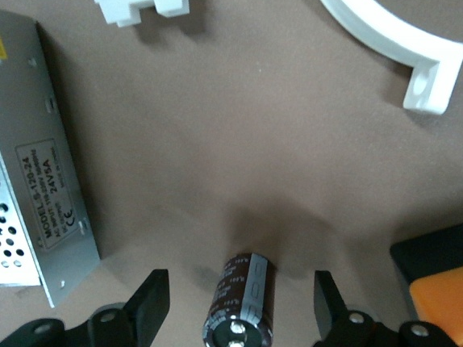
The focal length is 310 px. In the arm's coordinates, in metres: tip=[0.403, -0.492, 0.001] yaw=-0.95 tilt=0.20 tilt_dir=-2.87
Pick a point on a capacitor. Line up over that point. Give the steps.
Capacitor: pixel (239, 305)
Spot straight below the gripper: (241, 293)
Gap right in the image: about 0.003 m
Gap up in the image: about 0.018 m, ignoring height (the point only appears below the landing spot because of the viewpoint)
Image right, in the arm's axes = (cos(yaw), sin(yaw)) = (cos(-0.95), sin(-0.95)) = (0.582, -0.813)
Image up, in the arm's axes = (-sin(yaw), cos(yaw)) = (0.813, 0.582)
Move = gap right * image right + gap up * image up = 0.003 * (0.582, -0.813) + 0.018 * (0.813, 0.582) = (0.016, 0.008) m
New position = tip + move = (0.403, -0.492) + (0.016, 0.008) = (0.419, -0.484) m
Distance to move = sqrt(0.016^2 + 0.008^2) = 0.018 m
Lined up before moving (within 0.02 m)? 0.018 < 0.02, so yes
